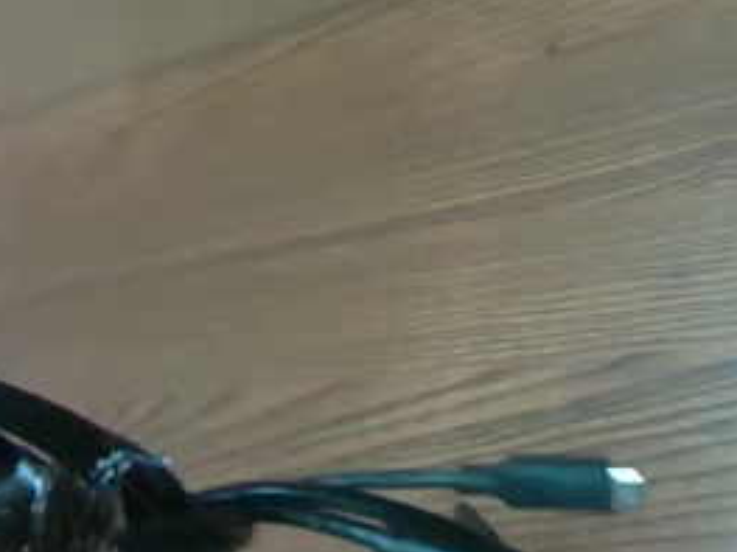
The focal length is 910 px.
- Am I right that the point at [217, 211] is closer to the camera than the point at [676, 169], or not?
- No
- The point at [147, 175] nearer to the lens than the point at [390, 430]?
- No
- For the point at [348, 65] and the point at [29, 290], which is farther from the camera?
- The point at [29, 290]
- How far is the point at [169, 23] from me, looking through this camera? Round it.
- Roughly 0.67 metres
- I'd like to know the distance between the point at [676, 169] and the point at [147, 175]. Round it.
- Roughly 0.40 metres
